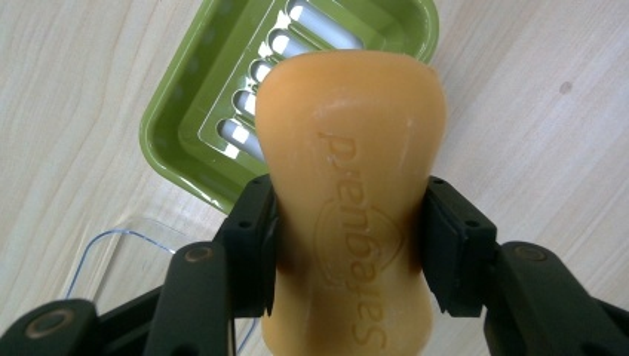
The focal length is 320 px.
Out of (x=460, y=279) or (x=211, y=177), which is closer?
(x=460, y=279)

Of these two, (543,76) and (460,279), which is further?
(543,76)

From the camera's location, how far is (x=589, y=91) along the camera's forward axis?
0.561 feet

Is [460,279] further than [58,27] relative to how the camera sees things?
No

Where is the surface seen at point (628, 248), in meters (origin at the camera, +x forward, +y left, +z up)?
(0.191, -0.188, -0.042)

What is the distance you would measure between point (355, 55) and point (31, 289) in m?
0.234

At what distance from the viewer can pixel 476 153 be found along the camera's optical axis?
17.8 cm

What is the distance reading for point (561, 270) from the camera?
6.3cm

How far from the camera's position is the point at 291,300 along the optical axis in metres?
0.085

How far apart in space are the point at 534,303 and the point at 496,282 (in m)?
0.014

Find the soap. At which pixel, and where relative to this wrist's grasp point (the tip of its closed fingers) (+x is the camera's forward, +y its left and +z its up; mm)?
(349,195), offset (-36, 2, 2)

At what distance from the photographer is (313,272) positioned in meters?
0.081

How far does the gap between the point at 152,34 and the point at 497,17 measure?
17.8cm

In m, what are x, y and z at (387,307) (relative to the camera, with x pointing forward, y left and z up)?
(0.081, -0.019, -0.033)

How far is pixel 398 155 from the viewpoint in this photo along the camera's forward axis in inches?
2.99

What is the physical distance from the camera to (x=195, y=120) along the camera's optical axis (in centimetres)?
16.1

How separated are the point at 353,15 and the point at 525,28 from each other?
0.297 ft

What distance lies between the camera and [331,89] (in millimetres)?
73
